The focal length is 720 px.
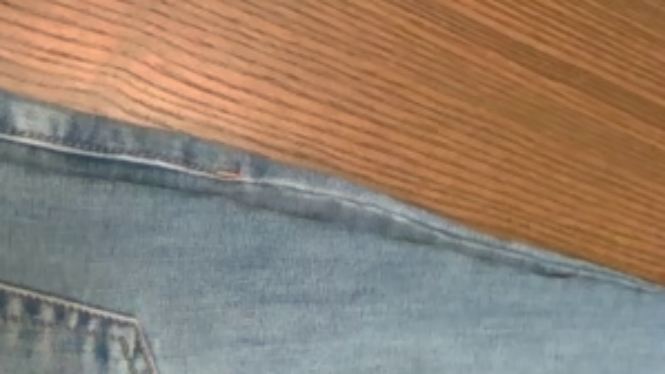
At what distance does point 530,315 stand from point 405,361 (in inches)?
2.83

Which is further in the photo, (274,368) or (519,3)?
(519,3)

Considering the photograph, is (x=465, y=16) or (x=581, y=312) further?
(x=581, y=312)

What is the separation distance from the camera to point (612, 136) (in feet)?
1.22

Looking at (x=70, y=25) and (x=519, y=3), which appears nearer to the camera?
(x=70, y=25)

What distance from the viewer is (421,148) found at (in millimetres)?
307

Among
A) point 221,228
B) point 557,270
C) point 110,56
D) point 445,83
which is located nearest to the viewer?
point 110,56

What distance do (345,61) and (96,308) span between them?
13.4cm

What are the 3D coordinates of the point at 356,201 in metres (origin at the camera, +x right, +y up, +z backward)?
(0.008, -0.006, -0.289)

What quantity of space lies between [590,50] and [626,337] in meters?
0.14

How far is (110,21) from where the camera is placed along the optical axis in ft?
0.77

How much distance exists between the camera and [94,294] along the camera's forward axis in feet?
0.73

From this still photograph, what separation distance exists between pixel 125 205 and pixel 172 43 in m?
0.06

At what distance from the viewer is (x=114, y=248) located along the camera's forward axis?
22.8 cm

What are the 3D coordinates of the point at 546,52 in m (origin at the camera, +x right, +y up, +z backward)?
(0.095, 0.061, -0.344)

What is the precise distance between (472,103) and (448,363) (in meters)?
0.11

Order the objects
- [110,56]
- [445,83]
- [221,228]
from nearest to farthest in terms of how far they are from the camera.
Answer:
[110,56] < [221,228] < [445,83]

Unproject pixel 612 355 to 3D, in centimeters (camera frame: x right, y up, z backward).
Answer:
(13.6, -8.3, -37.6)

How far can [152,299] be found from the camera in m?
0.24

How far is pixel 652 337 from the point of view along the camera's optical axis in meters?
0.39

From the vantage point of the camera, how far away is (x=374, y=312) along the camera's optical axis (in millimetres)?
296

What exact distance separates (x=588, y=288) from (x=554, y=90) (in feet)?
0.32

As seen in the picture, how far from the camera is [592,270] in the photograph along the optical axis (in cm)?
36.5
